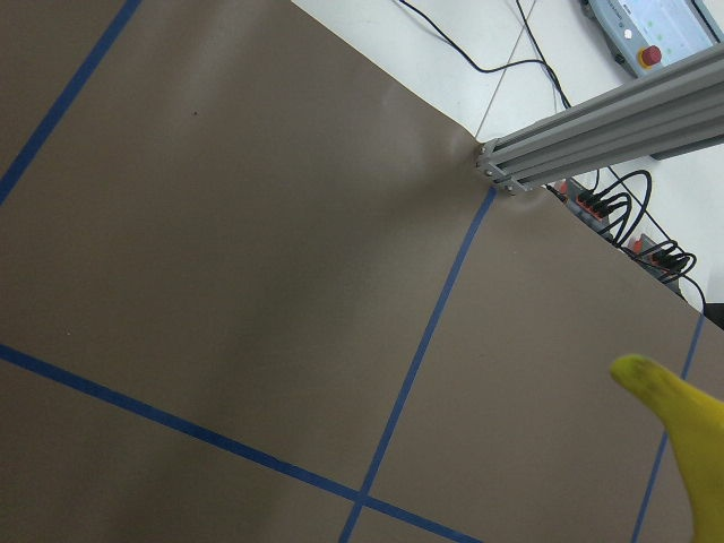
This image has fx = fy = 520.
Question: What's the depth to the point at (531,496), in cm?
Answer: 60.3

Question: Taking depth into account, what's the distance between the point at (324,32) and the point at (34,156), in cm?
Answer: 29.0

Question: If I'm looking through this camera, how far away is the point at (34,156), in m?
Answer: 0.417

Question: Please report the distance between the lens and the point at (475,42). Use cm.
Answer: 74.0

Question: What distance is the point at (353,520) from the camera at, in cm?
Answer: 51.2

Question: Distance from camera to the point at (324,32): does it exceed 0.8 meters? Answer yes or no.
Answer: no

